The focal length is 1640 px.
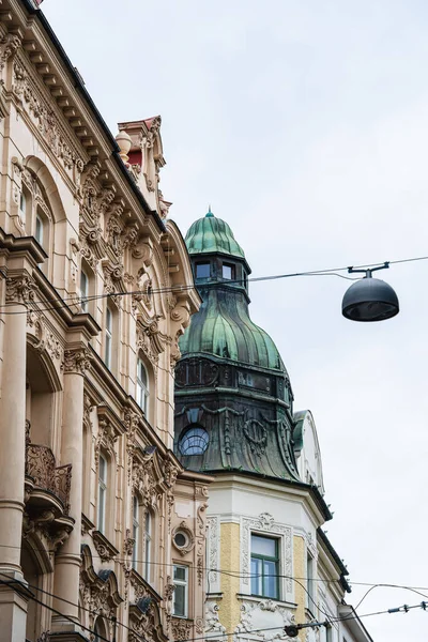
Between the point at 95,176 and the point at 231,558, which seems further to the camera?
the point at 231,558

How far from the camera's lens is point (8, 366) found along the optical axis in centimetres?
2836

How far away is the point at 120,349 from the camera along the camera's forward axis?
36000 millimetres

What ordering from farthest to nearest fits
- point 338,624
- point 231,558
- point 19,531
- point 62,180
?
point 338,624
point 231,558
point 62,180
point 19,531

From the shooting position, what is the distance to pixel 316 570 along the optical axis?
171 ft

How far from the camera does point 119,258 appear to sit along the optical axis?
36594mm

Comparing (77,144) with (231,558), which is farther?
(231,558)

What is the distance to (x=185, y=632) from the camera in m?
39.8

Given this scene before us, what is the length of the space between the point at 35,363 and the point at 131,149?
1052 cm

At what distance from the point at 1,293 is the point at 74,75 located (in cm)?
594

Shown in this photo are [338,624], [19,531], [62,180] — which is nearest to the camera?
[19,531]

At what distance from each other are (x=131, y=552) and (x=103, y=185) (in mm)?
7930

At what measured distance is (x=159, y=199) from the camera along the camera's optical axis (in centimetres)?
4059

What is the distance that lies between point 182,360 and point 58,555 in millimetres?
22766

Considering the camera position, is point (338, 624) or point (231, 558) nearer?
point (231, 558)

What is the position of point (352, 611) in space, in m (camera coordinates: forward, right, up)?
(58.25, 4.93, -10.34)

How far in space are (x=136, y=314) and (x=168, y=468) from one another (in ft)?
13.0

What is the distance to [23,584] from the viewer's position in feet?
87.7

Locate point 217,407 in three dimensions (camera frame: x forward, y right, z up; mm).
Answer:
(51375, 118, -2703)

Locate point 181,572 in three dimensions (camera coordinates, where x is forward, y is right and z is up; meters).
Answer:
(41.12, -0.82, -6.33)

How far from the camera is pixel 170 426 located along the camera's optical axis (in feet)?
131

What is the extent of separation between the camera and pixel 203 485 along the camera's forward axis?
4156 cm

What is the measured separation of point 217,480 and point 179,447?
245 cm
